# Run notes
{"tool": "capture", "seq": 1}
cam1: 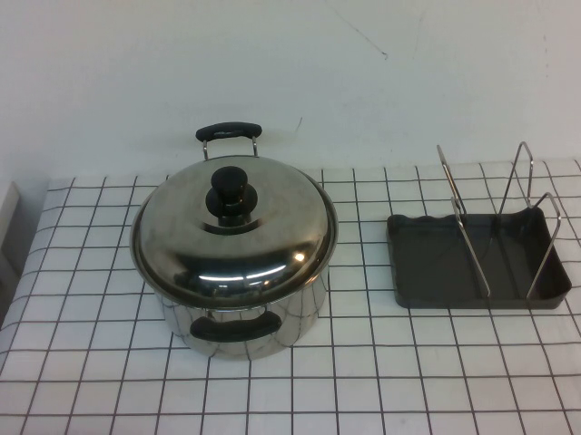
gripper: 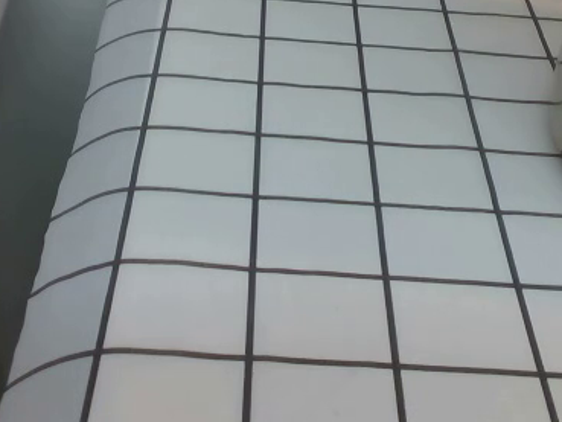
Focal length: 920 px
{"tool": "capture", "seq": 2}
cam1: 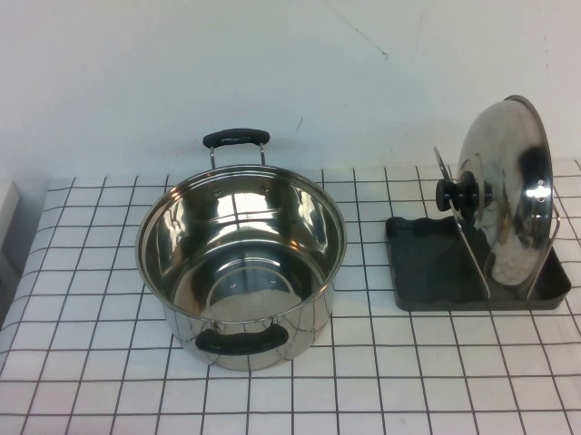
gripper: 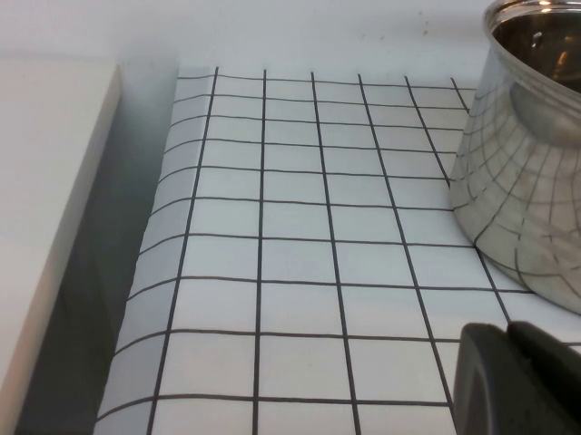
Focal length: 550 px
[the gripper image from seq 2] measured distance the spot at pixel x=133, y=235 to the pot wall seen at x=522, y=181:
523 millimetres
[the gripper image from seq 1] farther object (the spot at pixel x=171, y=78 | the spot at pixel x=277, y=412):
The spot at pixel x=171, y=78
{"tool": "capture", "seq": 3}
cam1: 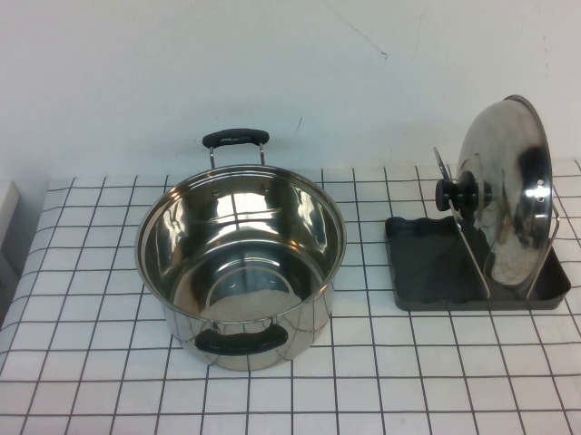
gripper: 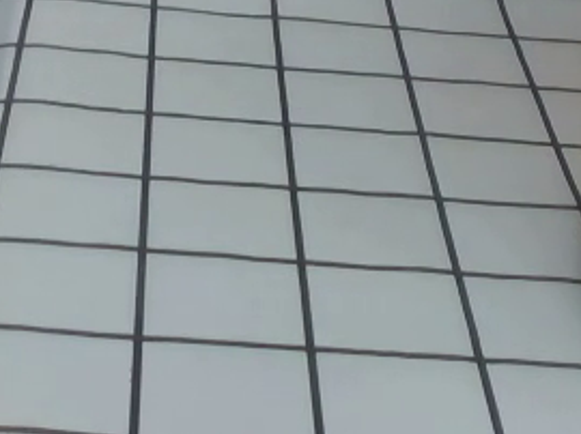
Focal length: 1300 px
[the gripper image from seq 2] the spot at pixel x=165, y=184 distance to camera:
423 millimetres
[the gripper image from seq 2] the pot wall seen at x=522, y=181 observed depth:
321 millimetres
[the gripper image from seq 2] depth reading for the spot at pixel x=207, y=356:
290 millimetres
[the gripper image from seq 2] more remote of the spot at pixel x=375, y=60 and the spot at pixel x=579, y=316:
The spot at pixel x=375, y=60
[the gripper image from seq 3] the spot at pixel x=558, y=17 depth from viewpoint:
573 millimetres
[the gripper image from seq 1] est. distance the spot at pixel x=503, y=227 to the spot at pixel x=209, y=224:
117 millimetres
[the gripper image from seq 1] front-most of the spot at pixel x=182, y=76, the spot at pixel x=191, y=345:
The spot at pixel x=191, y=345
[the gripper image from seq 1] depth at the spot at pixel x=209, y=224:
354 millimetres
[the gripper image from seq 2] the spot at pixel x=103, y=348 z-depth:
744 millimetres
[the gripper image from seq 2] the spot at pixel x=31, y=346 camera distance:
307 millimetres
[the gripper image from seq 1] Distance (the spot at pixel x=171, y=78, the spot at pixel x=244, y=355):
168 millimetres
